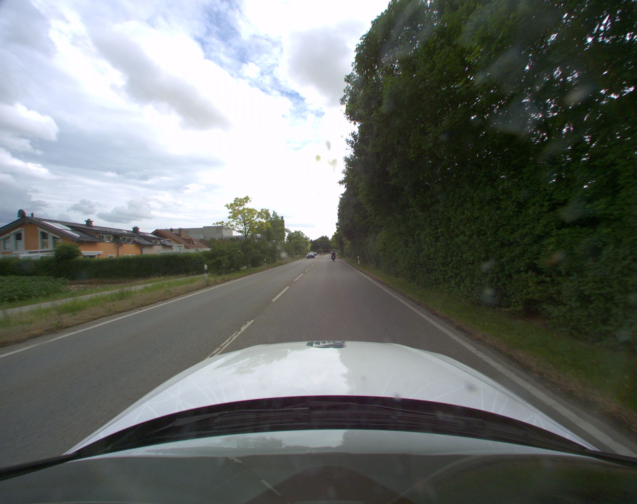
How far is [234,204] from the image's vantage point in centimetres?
2236

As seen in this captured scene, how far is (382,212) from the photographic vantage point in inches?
485

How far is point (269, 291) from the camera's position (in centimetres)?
910

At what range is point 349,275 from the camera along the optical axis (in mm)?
14760

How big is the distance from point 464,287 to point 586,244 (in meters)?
2.98

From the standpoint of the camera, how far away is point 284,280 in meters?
12.6

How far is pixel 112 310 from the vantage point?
6688 mm

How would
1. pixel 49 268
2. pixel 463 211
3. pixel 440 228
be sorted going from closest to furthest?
pixel 463 211 → pixel 440 228 → pixel 49 268

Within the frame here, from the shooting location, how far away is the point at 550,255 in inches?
154

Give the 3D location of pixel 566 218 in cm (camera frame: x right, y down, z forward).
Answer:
(377, -49, 368)

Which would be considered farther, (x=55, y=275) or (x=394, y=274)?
(x=55, y=275)

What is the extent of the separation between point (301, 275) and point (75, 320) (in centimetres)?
1015

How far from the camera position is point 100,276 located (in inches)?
822

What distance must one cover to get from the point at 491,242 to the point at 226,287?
1066 centimetres

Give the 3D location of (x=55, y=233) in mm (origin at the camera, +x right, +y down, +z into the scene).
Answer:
(-28755, -1784, 25641)

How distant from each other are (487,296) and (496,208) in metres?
2.11

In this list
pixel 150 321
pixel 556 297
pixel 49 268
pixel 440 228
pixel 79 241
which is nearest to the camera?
pixel 556 297

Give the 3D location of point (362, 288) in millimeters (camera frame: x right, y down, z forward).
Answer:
(1597, 1489, 9546)

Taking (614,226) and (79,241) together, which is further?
(79,241)

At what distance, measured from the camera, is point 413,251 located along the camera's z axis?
9.94 meters

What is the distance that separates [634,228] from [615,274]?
685 millimetres

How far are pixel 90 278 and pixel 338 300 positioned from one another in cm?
2494

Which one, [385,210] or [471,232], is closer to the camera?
[471,232]
